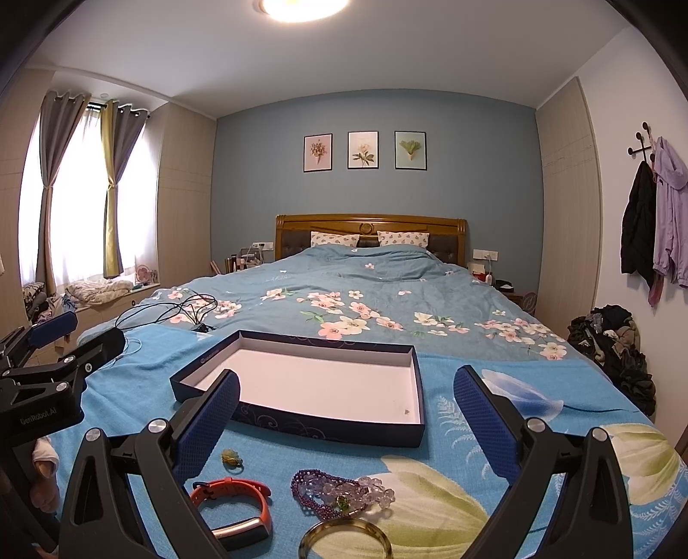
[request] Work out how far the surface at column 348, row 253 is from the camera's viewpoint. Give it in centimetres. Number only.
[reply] 207.8
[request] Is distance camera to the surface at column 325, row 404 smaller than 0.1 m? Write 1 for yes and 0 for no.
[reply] 0
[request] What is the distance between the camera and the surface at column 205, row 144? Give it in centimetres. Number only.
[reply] 236.1
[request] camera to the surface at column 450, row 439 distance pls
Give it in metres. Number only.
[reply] 0.231
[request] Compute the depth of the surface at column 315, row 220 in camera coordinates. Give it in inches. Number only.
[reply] 94.9
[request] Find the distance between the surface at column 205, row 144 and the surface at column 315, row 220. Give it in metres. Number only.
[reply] 1.698
